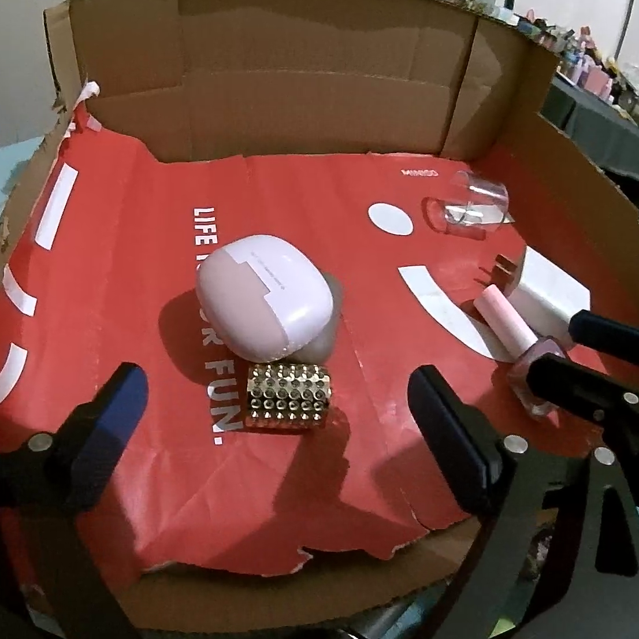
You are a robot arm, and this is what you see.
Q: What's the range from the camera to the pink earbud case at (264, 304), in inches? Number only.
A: 4.7
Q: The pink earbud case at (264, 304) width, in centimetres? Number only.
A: 5.0
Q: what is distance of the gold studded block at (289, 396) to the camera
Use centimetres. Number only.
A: 12.2
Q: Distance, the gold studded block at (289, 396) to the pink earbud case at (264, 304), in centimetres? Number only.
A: 3.5
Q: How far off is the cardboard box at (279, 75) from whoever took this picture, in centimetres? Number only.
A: 21.2
